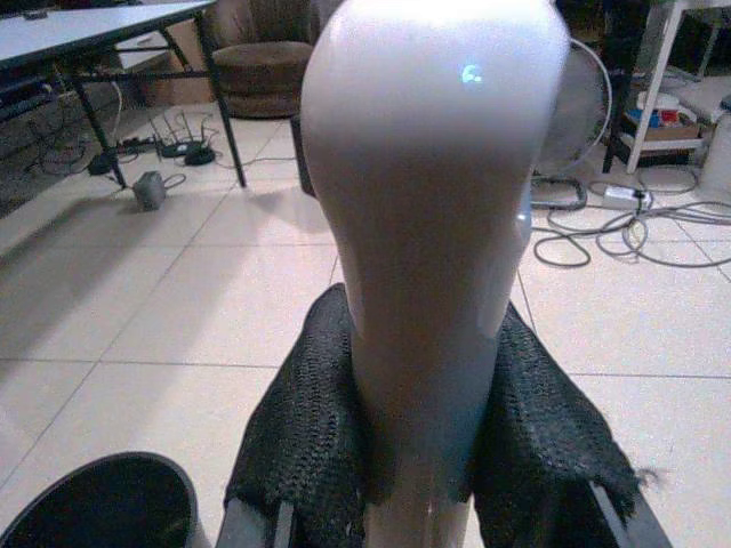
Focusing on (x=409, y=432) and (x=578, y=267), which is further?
(x=578, y=267)

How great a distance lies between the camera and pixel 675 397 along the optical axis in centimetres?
88.1

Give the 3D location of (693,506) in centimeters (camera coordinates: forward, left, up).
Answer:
(73.3, -50.9, -36.2)

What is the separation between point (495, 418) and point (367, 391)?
0.018m

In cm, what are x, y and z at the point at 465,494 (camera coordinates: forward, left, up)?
(7.4, -1.5, -3.5)

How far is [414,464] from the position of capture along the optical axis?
2.55 inches

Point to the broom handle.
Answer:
(431, 230)

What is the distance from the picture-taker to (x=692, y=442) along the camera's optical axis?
81.1 centimetres

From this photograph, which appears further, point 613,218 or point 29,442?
point 613,218

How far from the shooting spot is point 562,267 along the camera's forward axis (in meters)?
1.216

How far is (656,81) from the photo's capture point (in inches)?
55.98

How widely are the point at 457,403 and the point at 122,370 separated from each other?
1.158m

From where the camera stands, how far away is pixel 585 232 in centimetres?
134.2

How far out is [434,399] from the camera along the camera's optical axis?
5.8 centimetres

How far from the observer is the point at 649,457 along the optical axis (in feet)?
2.614

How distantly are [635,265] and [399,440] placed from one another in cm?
133.0

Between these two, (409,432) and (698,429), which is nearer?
(409,432)
